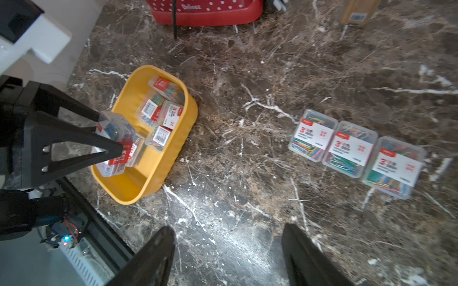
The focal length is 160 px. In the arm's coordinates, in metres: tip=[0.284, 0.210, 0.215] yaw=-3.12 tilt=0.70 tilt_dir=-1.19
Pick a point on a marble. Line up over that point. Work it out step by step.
Marble: at (376, 75)
Going straight down, the gripper lands at: (261, 194)
Error right in the picture ≈ 0.190 m
Error up in the picture ≈ 0.183 m
Picture right, in the arm's axes = (cos(yaw), sin(yaw)) = (cos(-3.12), sin(-3.12)) = (-1.000, -0.022)
Picture up, in the arm's axes = (-sin(yaw), cos(yaw)) = (0.022, -1.000)
Move = error right × picture right + error up × picture up = 0.190 × (-1.000, -0.022) + 0.183 × (0.022, -1.000) = (-0.186, -0.187) m
New position = tip + move = (0.284, 0.210) + (-0.186, -0.187) = (0.098, 0.023) m
Distance to move = √((-0.186)² + (-0.187)²) = 0.264 m
Already lined up (within 0.02 m)? 0.264 ≥ 0.02, so no
